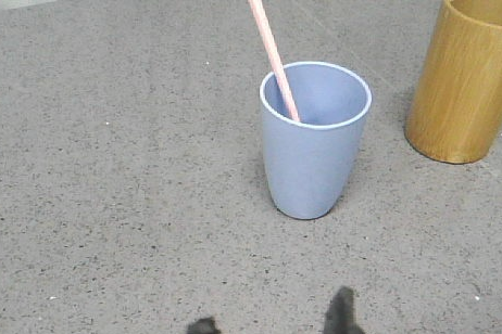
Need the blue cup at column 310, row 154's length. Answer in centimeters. In real life, the blue cup at column 310, row 154 is about 11.8 centimeters long.
